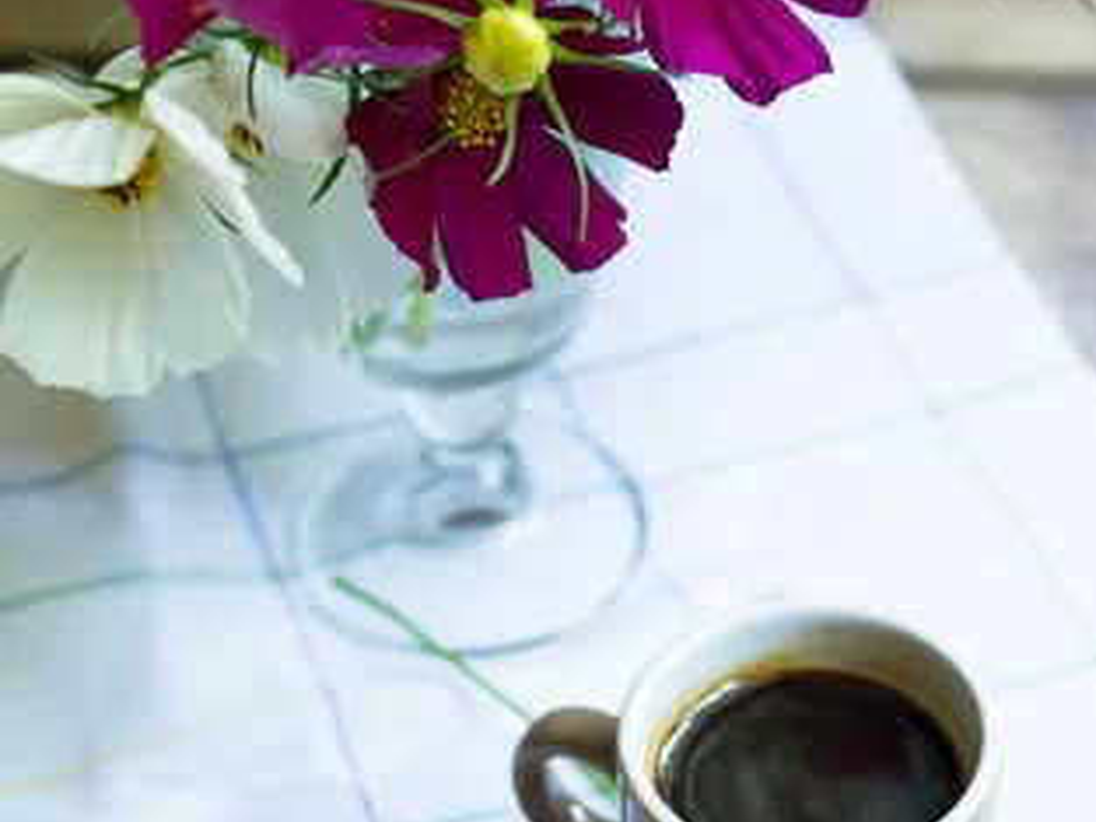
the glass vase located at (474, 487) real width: 7.0 centimetres
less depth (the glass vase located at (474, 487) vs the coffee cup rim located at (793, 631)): the coffee cup rim
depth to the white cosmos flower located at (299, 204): 61.5 centimetres
